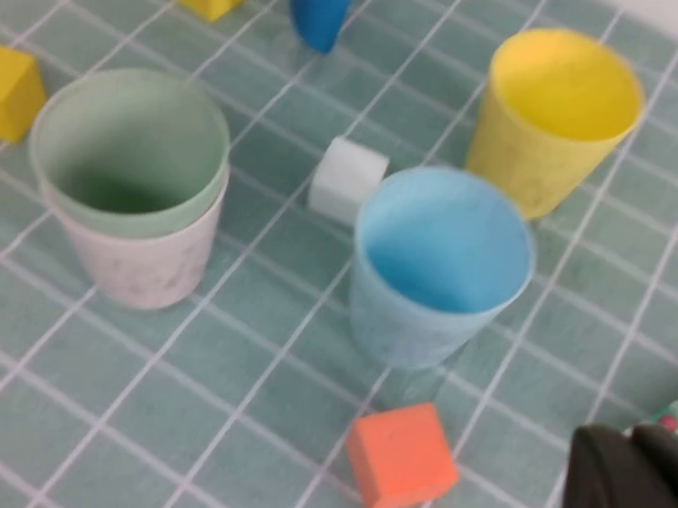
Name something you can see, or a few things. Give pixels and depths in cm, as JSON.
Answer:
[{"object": "light blue cup", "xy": [442, 263], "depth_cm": 41.4}]

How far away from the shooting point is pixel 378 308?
35.7 cm

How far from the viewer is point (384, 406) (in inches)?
16.03

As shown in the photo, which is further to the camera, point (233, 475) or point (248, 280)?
point (248, 280)

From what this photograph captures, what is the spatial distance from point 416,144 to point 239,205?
125mm

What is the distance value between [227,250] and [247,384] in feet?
0.27

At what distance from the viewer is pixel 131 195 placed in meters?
0.39

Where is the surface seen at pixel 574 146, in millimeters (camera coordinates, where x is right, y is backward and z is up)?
(119, -400, 54)

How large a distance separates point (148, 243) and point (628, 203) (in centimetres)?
32.0

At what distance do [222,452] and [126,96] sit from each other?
0.577ft

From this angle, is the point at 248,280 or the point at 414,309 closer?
the point at 414,309

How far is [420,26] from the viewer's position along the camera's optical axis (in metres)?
0.56

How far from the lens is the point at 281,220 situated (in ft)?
1.49

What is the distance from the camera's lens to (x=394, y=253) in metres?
0.41

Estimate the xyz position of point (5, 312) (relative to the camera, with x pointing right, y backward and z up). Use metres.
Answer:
(-0.173, -0.399, -0.030)

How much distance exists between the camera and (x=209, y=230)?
0.36m

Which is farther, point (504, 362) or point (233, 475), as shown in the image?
point (504, 362)

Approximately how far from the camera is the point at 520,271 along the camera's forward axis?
35.9cm
